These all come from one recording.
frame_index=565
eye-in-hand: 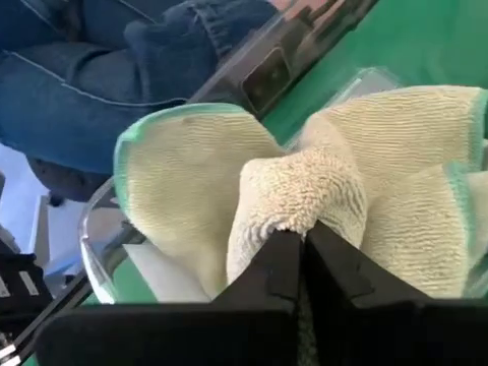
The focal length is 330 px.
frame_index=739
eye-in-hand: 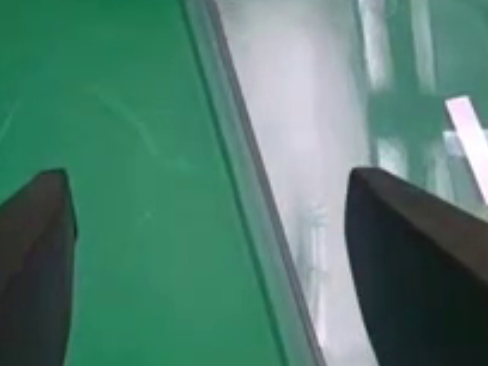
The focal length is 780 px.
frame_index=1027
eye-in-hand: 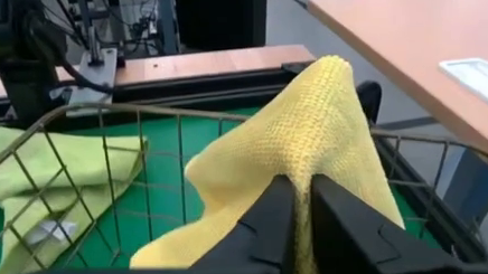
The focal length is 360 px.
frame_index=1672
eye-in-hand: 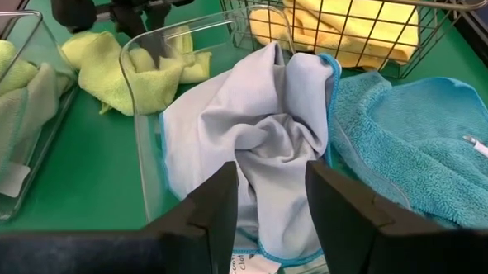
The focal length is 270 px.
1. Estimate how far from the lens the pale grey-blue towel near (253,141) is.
Roughly 0.235 meters from the viewpoint.
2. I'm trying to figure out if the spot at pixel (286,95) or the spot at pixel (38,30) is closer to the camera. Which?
Pretty sure it's the spot at pixel (286,95).
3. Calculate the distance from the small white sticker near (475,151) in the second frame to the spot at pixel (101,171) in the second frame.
0.139 meters or so.
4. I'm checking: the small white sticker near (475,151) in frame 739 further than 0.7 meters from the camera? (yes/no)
No.
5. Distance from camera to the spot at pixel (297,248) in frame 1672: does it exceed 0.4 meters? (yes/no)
No.
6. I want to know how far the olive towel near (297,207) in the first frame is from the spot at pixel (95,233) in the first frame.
The distance is about 0.130 meters.
